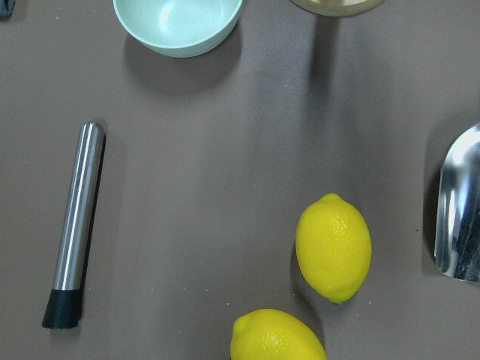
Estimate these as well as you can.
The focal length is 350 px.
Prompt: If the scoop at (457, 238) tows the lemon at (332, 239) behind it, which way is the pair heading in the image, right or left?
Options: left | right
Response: right

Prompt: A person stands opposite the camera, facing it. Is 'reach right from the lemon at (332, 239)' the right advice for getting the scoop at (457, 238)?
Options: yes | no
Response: no

